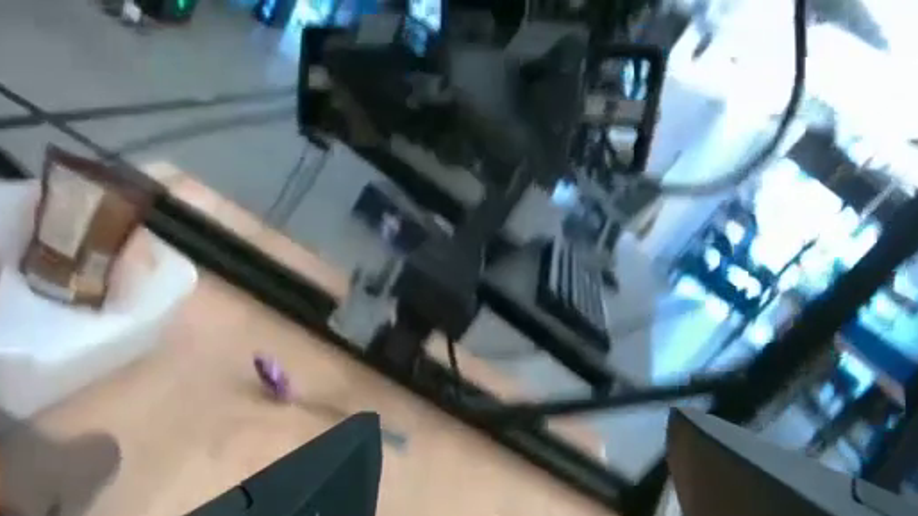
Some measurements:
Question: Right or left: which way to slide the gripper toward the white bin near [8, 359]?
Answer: left

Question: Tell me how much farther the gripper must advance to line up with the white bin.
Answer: around 19cm

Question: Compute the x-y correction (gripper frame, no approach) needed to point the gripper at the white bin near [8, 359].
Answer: left by 26cm, then down by 7cm

